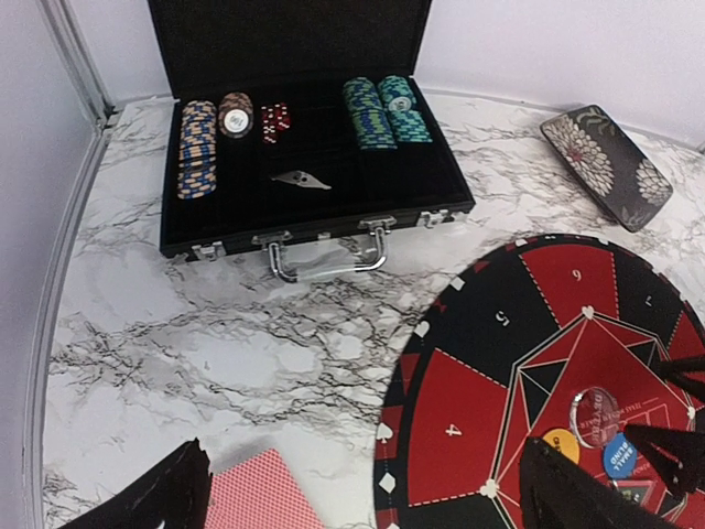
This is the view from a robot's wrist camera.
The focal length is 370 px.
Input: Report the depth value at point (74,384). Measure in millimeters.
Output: 263 mm
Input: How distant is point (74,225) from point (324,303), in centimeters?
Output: 31.1 cm
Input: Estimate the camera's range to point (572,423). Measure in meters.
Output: 0.290 m
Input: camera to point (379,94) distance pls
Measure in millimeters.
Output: 409 mm
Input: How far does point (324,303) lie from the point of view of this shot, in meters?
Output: 0.323 m
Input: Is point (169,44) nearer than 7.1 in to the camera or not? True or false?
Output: false
